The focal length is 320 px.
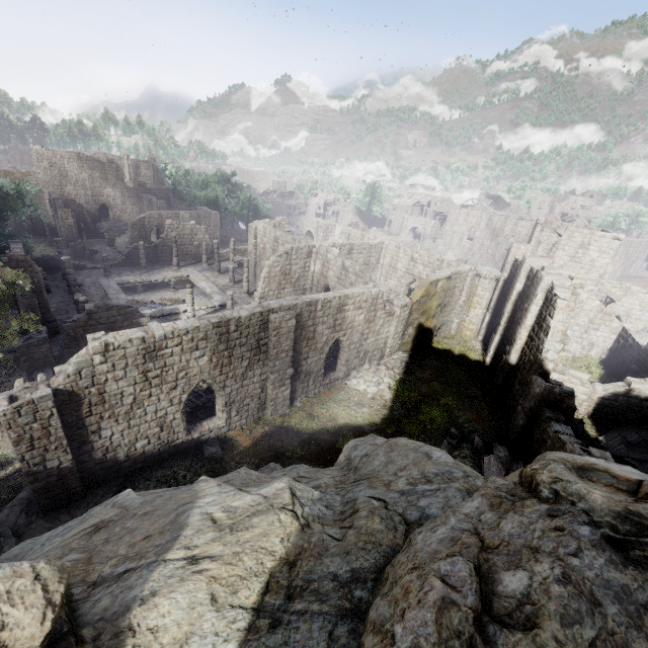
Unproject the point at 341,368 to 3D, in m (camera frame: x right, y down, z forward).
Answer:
(1.17, 2.90, 21.33)

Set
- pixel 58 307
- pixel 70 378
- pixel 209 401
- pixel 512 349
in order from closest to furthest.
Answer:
pixel 70 378 → pixel 209 401 → pixel 512 349 → pixel 58 307

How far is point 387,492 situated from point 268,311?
1159 cm

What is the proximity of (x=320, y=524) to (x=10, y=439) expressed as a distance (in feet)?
37.9

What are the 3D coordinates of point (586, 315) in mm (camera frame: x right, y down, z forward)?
(21300, -698, 26266)

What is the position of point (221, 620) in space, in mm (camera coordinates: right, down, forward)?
(-963, 2776, 3037)

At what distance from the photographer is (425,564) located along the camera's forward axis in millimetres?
2619

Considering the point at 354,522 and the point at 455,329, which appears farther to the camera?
the point at 455,329

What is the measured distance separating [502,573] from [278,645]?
2.14 meters

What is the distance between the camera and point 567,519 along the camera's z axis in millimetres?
2703

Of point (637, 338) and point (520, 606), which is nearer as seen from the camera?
point (520, 606)

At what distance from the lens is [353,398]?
796 inches

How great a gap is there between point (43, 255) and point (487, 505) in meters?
42.1

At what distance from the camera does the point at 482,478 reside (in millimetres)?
5043

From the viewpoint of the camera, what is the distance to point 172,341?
1271 cm

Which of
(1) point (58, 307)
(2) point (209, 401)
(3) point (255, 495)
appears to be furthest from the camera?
(1) point (58, 307)

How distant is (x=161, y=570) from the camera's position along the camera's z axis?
11.4 feet

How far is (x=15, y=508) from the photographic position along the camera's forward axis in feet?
39.1

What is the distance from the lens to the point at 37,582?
8.61 ft

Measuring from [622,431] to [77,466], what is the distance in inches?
1073

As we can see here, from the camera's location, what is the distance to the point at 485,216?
63.5 meters

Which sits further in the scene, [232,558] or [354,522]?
[354,522]

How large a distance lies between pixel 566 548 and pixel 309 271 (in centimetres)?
2728
